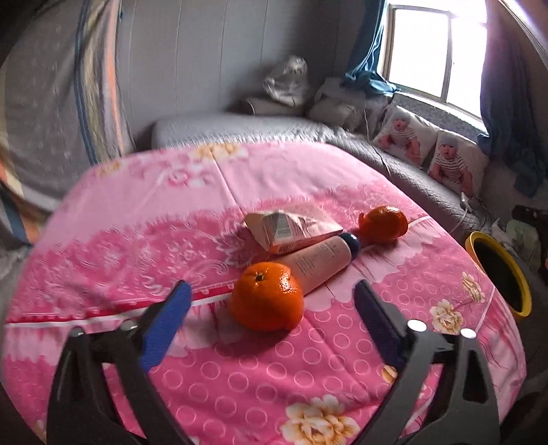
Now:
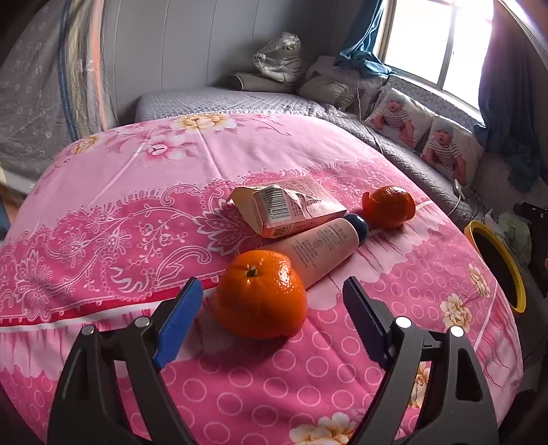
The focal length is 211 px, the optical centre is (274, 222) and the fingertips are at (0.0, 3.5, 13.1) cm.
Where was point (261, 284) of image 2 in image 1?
[266, 287]
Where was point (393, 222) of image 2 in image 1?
[386, 238]
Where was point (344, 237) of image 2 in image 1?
[337, 252]
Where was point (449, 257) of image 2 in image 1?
[442, 267]
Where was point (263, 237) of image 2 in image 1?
[271, 253]
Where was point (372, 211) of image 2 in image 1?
[367, 229]
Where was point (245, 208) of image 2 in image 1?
[255, 230]
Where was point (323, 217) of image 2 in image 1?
[322, 235]
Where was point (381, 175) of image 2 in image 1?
[380, 195]
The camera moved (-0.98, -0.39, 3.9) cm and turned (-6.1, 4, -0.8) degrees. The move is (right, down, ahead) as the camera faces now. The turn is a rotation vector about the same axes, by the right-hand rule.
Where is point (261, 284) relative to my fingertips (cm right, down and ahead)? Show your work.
Same point in image 1: (266, 287)
Lens distortion: small
Corrected for the turn = (266, 287) rotated by (6.1, -4, 0.8) degrees = (251, 263)
Parallax in y = 263 − 284 = -21 px
Pixels from centre = 263 − 222 = 41 px
Depth = (focal length × move down − pixels from centre × move ahead) ÷ parallax = (211 × (-0.39) − 41 × 3.9) ÷ (-21) = (-82.29 − 159.9) ÷ (-21) = -242.19 ÷ (-21) = 11.5 cm
Right of the camera = (x − centre x) × depth ÷ focal length = (261 − 274) × 11.5 ÷ 211 = -0.7 cm
Down from the camera = (y − centre y) × depth ÷ focal length = (284 − 222) × 11.5 ÷ 211 = 3.4 cm
From the fingertips = (right, down, depth) − fingertips = (-0.7, 3.4, 11.5) − (0.0, 3.5, 13.1) = (-0.7, -0.1, -1.6) cm
Is that point where the fingertips would close? yes
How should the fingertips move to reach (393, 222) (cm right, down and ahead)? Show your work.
Same point in image 1: (386, 238)
Lens distortion: significant, but it mostly cancels in the depth
Corrected for the turn = (386, 238) rotated by (6.1, -4, 0.8) degrees = (367, 217)
Parallax in x = 367 − 393 = -26 px
Pixels from centre = 367 − 274 = 93 px
Depth = (focal length × move right − pixels from centre × move ahead) ÷ parallax = (211 × (-0.98) − 93 × 3.9) ÷ (-26) = (-206.78 − 362.7) ÷ (-26) = -569.48 ÷ (-26) = 21.9 cm
Right of the camera ≈ 13.9 cm
Down from the camera ≈ 0.0 cm
From the fingertips = (right, down, depth) − fingertips = (13.9, 0.0, 21.9) − (0.0, 3.5, 13.1) = (13.9, -3.5, 8.8) cm
Is that point where the fingertips would close? no
